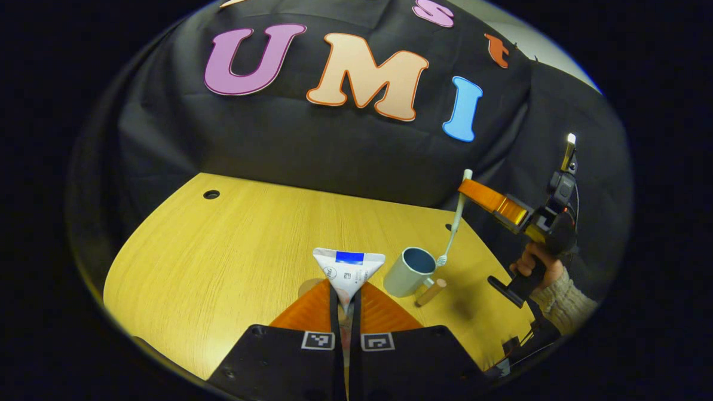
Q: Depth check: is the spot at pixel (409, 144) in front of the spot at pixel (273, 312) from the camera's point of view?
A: Nope
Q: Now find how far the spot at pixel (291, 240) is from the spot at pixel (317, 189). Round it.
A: 11 inches
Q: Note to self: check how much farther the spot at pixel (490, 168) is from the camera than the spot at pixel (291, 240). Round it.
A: 11 inches
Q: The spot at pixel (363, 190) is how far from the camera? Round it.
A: 27 inches
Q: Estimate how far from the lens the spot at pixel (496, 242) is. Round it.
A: 29 inches
